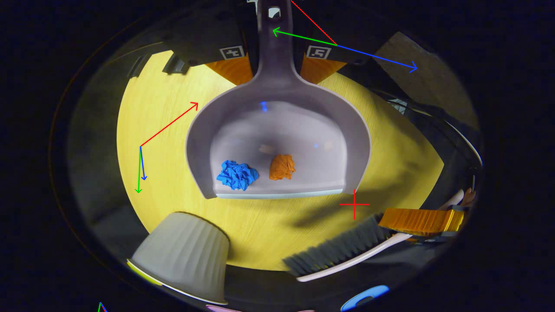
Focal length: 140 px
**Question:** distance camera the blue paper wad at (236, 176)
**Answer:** 0.169 metres

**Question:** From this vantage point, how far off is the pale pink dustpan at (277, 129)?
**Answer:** 0.168 metres

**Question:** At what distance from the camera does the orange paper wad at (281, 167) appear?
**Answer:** 0.176 metres

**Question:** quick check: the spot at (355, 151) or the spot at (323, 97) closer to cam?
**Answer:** The spot at (323, 97)

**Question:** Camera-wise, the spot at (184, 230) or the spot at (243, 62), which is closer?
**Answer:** The spot at (243, 62)

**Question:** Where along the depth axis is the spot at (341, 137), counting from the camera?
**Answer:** 0.170 metres

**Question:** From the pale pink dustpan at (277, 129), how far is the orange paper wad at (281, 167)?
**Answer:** 0.055 metres

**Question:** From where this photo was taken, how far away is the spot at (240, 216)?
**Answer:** 0.230 metres

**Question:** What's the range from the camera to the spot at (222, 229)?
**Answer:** 0.242 metres

